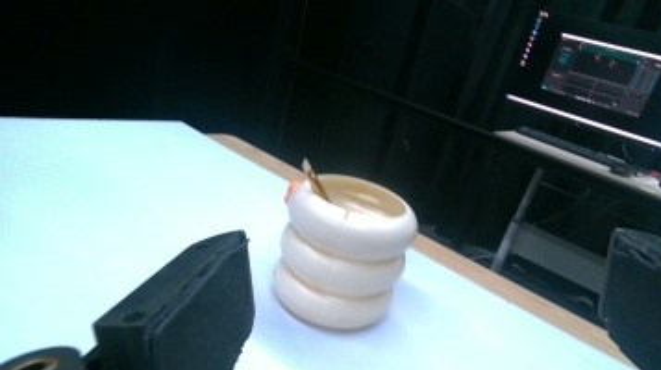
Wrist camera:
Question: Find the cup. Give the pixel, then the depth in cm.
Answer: (343, 252), 28.5cm

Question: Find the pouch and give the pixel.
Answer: I can't spot any pouch.

